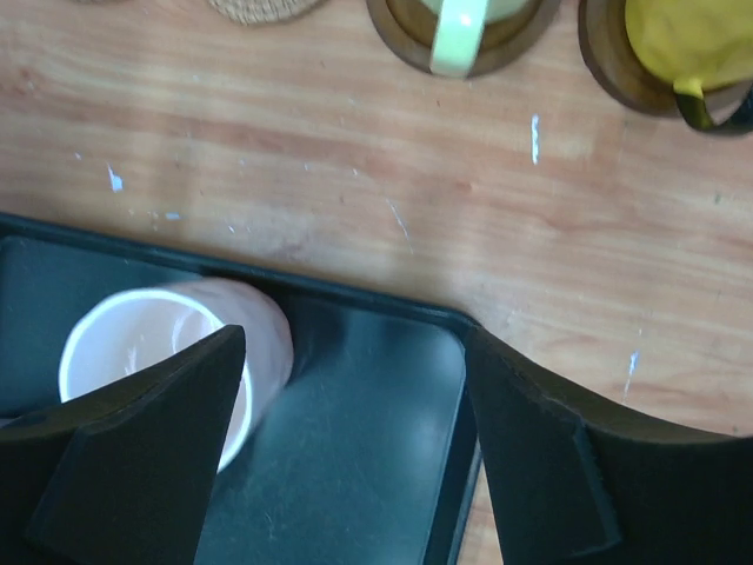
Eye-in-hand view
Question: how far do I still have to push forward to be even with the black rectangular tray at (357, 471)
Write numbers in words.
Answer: one centimetre

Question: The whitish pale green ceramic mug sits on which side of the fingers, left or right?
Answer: right

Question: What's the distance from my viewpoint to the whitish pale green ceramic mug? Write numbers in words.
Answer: sixteen centimetres

